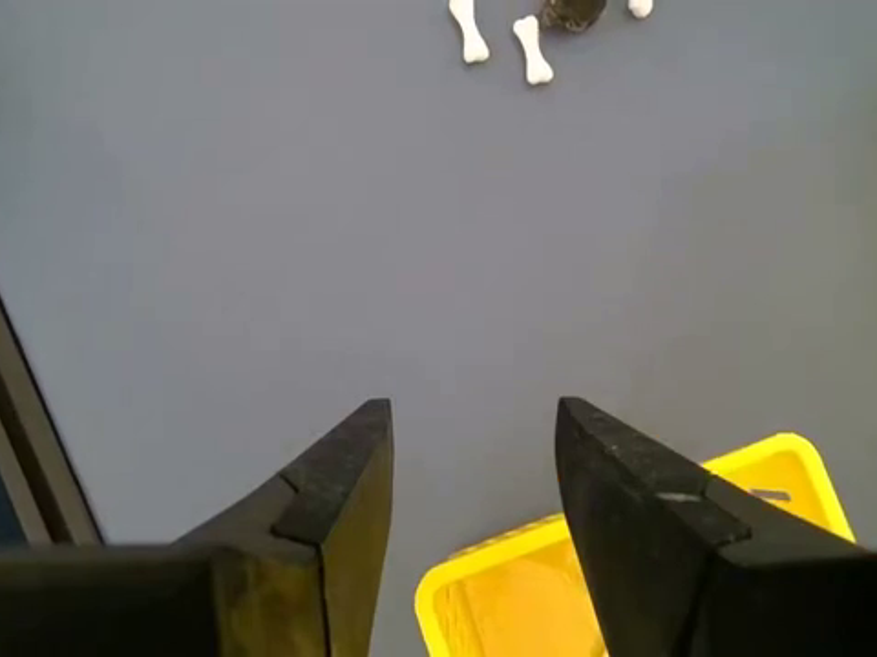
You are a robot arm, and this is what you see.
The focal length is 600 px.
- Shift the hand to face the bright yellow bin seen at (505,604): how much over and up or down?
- The alignment correction needed for the bright yellow bin seen at (505,604) in the tool frame is 2 cm right and 10 cm down.
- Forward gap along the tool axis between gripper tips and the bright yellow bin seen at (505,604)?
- For the fingertips to be even with the bright yellow bin seen at (505,604), the arm must advance 6 cm.
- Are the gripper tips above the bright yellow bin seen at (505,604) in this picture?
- Yes.
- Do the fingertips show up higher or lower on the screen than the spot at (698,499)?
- In the photo, the fingertips appear higher than the spot at (698,499).
